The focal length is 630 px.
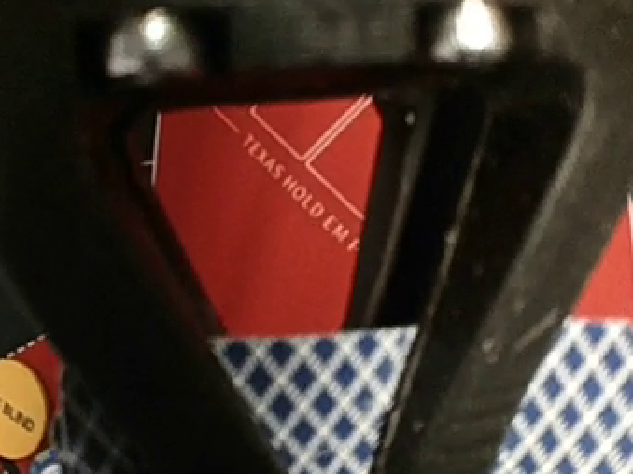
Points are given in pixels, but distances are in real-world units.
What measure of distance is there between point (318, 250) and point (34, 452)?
0.168 metres

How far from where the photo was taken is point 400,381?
2.31 inches

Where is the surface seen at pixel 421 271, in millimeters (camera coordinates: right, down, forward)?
(12, 4, 72)

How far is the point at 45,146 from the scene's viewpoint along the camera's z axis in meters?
0.038

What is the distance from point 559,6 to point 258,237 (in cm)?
22.6

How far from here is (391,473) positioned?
0.189 ft

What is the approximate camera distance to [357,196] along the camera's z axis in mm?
251

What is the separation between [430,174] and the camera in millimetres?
70

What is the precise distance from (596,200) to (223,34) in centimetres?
3.1

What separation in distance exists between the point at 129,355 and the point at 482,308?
0.029 m

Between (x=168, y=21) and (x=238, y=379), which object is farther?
(x=238, y=379)

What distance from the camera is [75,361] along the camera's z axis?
0.046 metres

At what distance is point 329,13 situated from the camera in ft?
0.116

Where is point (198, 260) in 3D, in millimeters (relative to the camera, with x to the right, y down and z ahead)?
(-50, 10, 264)

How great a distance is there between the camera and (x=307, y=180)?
25.8 centimetres

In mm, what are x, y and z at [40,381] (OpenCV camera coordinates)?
(-131, 69, 273)

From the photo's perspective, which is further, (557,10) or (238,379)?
(238,379)

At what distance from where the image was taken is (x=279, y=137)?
26.5cm

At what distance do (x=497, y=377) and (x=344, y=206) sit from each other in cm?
20.2

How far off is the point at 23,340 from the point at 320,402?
0.874ft
